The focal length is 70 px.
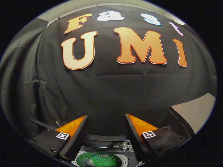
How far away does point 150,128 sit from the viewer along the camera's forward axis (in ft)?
0.260

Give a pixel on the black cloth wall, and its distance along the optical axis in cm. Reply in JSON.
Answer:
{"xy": [105, 88], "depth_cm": 50.9}

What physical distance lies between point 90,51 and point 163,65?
1.784 feet

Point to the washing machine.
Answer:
[129,155]

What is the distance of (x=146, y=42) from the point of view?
0.413 meters

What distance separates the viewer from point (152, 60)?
0.439 meters

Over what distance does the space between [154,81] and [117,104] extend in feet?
1.082

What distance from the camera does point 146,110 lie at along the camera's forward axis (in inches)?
20.27

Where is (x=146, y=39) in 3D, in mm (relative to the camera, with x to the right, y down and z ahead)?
(265, -373, 407)

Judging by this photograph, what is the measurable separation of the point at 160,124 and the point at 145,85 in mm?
565

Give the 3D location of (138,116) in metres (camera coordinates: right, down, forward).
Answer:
(0.224, 0.314, 0.530)

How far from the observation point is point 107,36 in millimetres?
428

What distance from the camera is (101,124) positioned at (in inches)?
22.94

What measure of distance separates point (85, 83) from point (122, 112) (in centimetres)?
37.6

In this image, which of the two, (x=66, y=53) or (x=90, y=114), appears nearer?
(x=66, y=53)

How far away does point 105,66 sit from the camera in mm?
478

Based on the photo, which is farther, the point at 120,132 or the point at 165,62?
the point at 120,132

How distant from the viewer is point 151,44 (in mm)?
411

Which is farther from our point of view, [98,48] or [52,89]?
[52,89]
